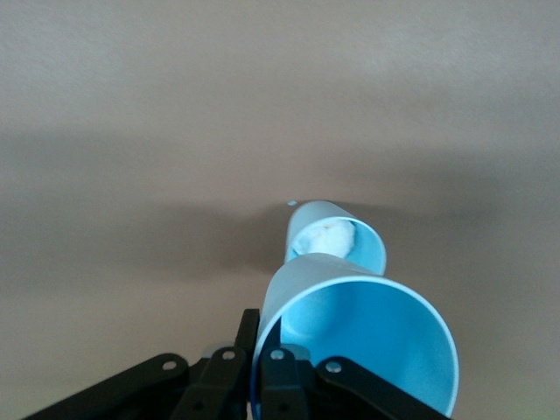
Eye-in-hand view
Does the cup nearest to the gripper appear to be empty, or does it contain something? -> It appears empty
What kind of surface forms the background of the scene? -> A plain, smooth greyish-beige surface
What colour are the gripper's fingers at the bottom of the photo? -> The gripper's fingers are black.
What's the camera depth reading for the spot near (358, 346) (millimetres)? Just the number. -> 184
